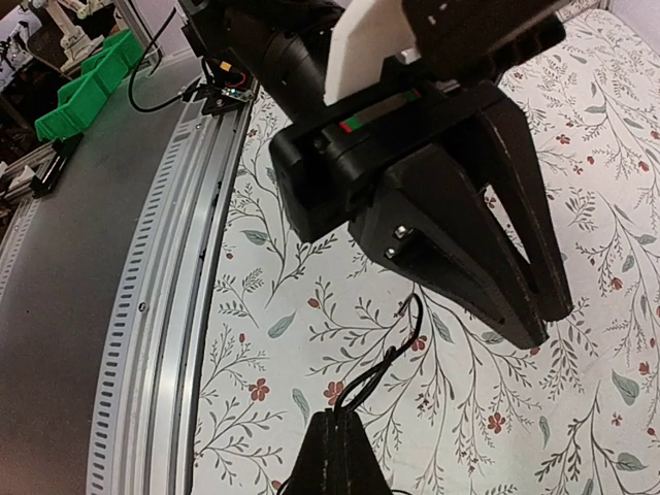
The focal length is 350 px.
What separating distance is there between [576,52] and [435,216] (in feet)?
1.790

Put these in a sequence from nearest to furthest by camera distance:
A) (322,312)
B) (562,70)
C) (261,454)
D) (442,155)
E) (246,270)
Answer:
(442,155)
(261,454)
(322,312)
(246,270)
(562,70)

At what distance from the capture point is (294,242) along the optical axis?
32.9 cm

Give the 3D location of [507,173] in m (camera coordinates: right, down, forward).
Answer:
(0.056, -0.023, 0.101)

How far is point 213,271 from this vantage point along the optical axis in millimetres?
334

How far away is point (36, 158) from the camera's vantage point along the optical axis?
0.607 meters

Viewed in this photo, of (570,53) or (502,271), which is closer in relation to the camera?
(502,271)

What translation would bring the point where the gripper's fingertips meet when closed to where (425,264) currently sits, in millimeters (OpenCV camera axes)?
(36, -45, 42)

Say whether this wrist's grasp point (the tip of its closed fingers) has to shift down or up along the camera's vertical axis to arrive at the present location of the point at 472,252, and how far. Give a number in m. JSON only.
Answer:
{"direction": "up", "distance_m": 0.050}

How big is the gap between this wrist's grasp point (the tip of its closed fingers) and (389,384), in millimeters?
166

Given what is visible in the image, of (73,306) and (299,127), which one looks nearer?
(299,127)

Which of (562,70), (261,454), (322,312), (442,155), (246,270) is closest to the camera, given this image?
(442,155)

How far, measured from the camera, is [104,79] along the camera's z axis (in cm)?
63.3

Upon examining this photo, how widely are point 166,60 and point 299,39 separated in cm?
73.6

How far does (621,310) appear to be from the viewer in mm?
221

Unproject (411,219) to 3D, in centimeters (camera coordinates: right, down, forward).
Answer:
(2.4, -0.8, 10.5)

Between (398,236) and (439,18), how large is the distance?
0.085 metres

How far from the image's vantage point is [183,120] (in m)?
0.497

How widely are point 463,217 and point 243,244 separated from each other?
0.274 m

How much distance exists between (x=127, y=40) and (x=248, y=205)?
2.332 ft

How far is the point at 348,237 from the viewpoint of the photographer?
1.044 feet

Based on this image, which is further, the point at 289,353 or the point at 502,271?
the point at 289,353

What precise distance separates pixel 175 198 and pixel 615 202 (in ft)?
1.611

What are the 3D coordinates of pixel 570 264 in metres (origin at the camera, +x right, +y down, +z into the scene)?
(0.206, 0.017, 0.254)

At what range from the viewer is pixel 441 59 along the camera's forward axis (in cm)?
6.2

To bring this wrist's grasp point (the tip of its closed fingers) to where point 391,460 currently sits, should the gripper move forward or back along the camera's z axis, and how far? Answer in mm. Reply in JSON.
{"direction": "forward", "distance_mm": 123}

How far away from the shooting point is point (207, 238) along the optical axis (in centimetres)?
35.6
